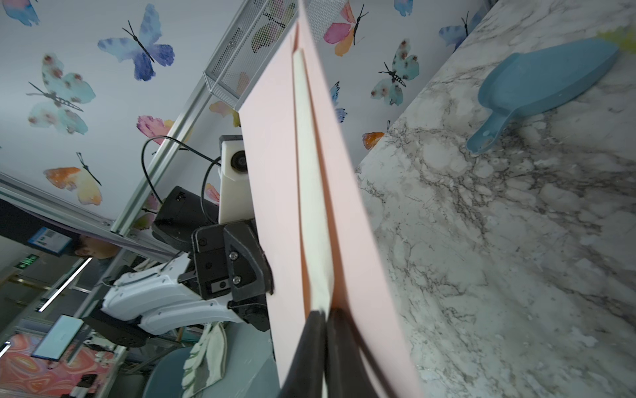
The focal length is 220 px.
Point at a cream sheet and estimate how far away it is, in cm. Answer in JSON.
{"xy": [309, 206], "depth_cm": 8.9}
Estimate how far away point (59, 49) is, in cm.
45.1
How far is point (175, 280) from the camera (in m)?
0.309
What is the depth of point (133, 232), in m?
0.605
